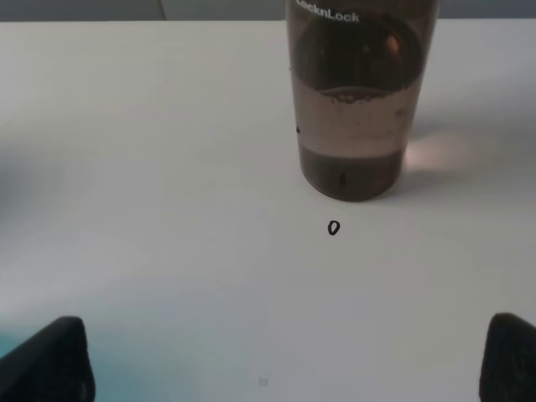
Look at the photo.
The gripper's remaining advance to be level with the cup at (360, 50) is 14.3 cm.
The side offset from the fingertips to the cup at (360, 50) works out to 4.3 cm right.
